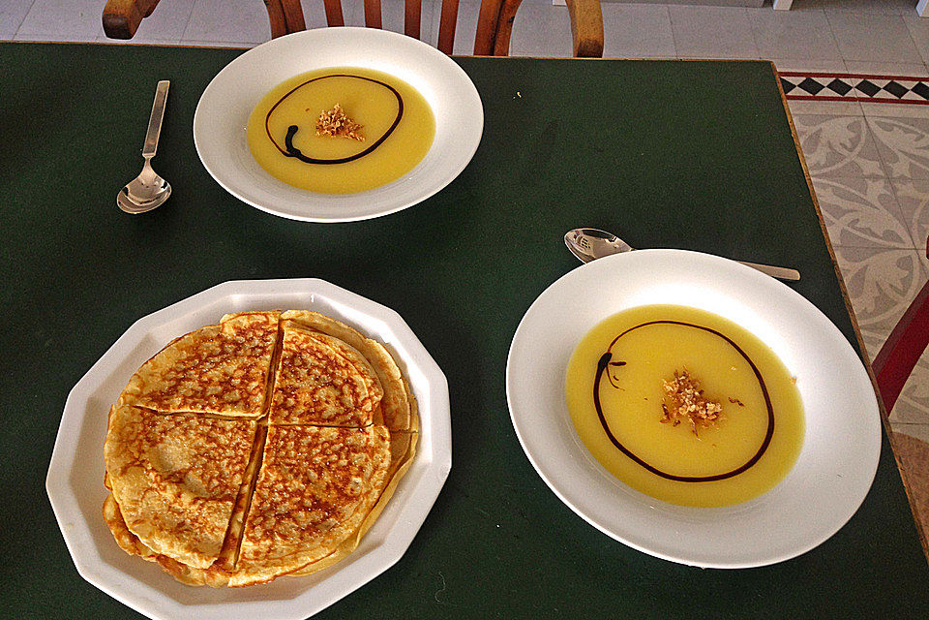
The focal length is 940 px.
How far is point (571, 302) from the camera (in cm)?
65.4
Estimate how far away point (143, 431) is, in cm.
60.9
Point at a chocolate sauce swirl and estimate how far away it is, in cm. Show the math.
Position in the image: (640, 460)
Opposite edges: (597, 371), (767, 447)
Apparent size = √((767 − 597)² + (447 − 371)²) = 186 px
Physical size ≈ 12.6 cm
Depth = focal length × physical size ÷ apparent size = 940 × 12.6 ÷ 186 = 63.7 cm
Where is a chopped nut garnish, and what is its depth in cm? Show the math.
Position in the image: (688, 403)
Opposite edges: (665, 382), (714, 425)
Apparent size = √((714 − 665)² + (425 − 382)²) = 65 px
Physical size ≈ 4.3 cm
Depth = focal length × physical size ÷ apparent size = 940 × 4.3 ÷ 65 = 62.2 cm
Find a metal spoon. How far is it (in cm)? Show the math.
Position in the image: (614, 244)
Opposite edges: (564, 238), (798, 275)
Apparent size = √((798 − 564)² + (275 − 238)²) = 237 px
Physical size ≈ 18.6 cm
Depth = focal length × physical size ÷ apparent size = 940 × 18.6 ÷ 237 = 73.8 cm
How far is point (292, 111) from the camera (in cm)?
80.8
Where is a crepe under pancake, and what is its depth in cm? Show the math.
Position in the image: (272, 450)
Opposite edges: (106, 520), (405, 389)
Apparent size = √((405 − 106)² + (520 − 389)²) = 326 px
Physical size ≈ 20.9 cm
Depth = focal length × physical size ÷ apparent size = 940 × 20.9 ÷ 326 = 60.3 cm
